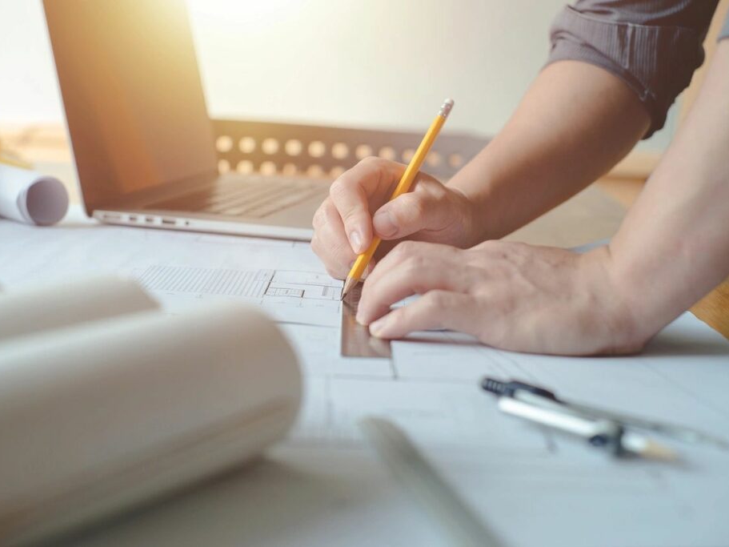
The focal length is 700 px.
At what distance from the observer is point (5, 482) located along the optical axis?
23cm

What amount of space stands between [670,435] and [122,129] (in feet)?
2.51

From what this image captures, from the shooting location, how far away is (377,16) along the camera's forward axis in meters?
2.25

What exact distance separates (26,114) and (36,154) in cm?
69

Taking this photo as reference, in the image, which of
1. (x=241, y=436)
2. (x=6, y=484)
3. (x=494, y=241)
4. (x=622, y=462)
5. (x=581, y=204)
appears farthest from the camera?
(x=581, y=204)

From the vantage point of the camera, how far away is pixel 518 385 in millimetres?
405

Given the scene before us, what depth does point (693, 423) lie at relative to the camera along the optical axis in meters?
0.41

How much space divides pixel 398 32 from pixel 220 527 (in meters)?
2.18

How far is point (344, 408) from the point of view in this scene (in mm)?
398

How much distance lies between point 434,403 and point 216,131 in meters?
0.90

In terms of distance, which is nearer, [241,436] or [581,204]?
[241,436]

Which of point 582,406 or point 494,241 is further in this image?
point 494,241

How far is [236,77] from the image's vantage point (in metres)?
2.31

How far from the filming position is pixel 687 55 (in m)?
0.77

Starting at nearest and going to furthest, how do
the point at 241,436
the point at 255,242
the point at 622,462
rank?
the point at 241,436 < the point at 622,462 < the point at 255,242

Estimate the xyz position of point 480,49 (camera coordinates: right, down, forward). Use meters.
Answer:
(0.38, -0.74, 2.31)

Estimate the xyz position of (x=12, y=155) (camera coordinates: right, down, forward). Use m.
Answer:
(-0.63, -0.21, 1.24)

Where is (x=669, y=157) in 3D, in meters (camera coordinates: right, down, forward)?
(0.23, -0.09, 0.53)

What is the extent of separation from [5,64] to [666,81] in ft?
6.90

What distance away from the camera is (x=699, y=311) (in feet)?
2.08

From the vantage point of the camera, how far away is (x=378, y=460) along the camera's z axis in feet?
1.12

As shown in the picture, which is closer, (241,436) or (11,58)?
(241,436)

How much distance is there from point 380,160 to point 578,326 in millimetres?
283
